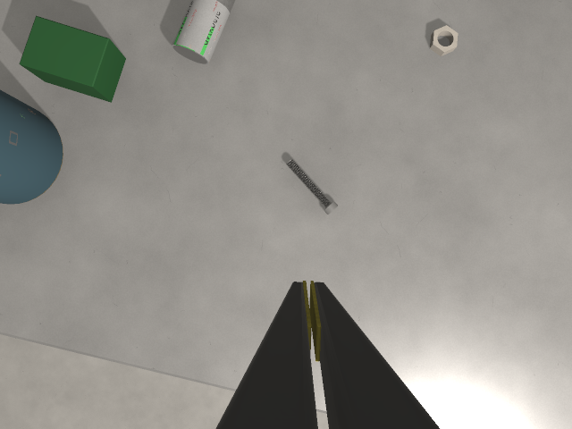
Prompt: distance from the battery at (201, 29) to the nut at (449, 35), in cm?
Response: 16.5 centimeters

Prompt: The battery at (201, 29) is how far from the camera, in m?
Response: 0.344 meters

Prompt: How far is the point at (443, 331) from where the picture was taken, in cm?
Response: 36.0 centimeters

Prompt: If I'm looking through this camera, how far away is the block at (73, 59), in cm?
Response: 33.1 centimeters

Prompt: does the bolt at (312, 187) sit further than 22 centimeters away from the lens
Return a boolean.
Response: True

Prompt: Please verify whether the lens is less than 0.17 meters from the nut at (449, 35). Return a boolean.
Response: False

